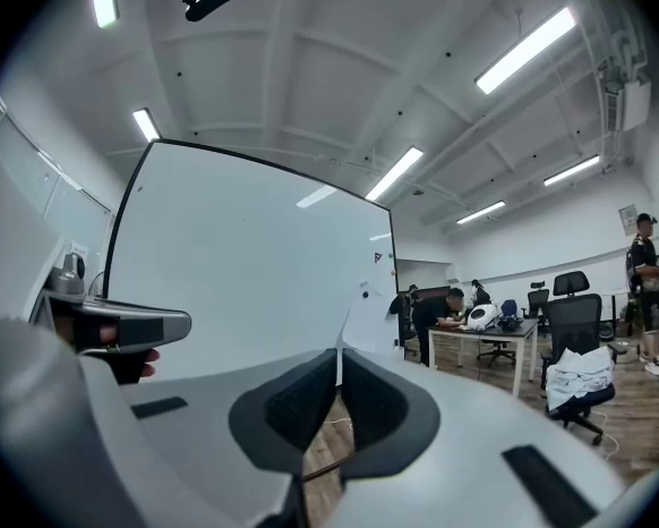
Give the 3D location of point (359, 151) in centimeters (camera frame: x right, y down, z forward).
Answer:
(54.2, -210.6, 281.5)

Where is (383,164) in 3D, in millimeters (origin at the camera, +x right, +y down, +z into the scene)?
(1082, -2031, 3099)

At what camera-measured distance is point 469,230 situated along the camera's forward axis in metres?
4.557

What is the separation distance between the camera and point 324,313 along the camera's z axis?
652mm

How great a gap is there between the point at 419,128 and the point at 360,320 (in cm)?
314.8

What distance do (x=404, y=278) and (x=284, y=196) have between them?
16.359 feet

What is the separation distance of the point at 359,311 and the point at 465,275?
19.322 ft

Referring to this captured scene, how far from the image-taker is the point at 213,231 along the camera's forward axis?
1.595ft

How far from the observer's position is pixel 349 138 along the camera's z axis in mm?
2583

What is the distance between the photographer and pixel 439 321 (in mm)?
2042

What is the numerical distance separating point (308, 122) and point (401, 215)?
11.390ft

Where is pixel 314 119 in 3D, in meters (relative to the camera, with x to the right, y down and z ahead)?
(-0.268, -2.311, 2.255)

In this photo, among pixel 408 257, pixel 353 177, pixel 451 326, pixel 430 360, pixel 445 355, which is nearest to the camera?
pixel 451 326

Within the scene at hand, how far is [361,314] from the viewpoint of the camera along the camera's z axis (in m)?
0.753

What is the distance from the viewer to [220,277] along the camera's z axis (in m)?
0.478

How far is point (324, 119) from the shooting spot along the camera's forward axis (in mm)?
2249

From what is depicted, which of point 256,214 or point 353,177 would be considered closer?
point 256,214

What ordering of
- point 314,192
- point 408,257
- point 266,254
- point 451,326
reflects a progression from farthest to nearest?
point 408,257 → point 451,326 → point 314,192 → point 266,254

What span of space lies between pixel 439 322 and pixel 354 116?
3324 millimetres

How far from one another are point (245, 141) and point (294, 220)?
316.7cm

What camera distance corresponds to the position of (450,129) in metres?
2.010

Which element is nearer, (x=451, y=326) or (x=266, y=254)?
(x=266, y=254)

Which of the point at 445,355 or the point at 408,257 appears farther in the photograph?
the point at 408,257
